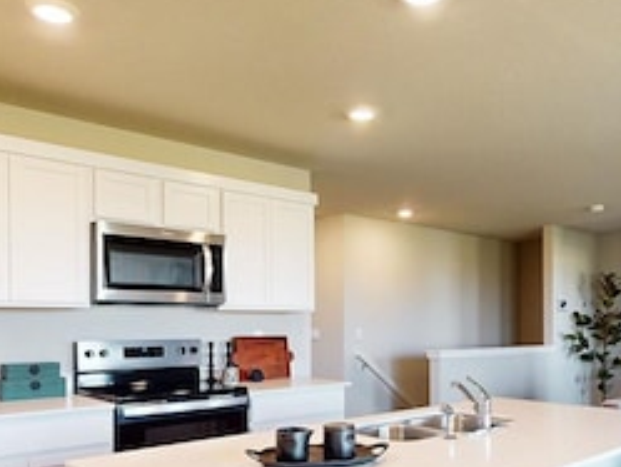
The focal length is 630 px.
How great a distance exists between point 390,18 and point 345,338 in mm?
4404

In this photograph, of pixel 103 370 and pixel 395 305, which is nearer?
pixel 103 370

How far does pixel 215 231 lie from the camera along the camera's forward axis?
12.9 feet

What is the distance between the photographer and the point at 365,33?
102 inches

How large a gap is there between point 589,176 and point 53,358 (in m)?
3.85

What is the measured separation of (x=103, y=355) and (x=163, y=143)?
131cm

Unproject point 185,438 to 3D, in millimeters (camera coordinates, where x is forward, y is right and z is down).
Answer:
(3194, -614, 1048)

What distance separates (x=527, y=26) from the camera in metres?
2.45

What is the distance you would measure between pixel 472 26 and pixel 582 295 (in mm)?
5760

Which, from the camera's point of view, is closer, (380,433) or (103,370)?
(380,433)

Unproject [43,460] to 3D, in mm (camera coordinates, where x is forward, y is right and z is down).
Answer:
(2821, -1148, 1007)

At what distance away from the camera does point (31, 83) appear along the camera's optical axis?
128 inches

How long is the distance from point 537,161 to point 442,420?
103 inches

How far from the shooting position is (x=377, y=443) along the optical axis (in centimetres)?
191

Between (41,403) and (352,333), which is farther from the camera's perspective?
(352,333)

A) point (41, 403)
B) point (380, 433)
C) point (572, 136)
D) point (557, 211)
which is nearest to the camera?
point (380, 433)

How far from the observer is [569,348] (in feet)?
23.1

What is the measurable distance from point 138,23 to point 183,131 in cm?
129

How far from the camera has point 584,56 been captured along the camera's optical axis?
2677 mm

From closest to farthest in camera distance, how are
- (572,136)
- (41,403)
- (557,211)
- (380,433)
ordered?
(380,433) < (41,403) < (572,136) < (557,211)

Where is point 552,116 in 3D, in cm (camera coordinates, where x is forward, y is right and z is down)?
(343, 134, -63)

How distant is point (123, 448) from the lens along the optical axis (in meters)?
3.02

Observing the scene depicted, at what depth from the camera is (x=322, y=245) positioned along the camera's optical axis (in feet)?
22.2
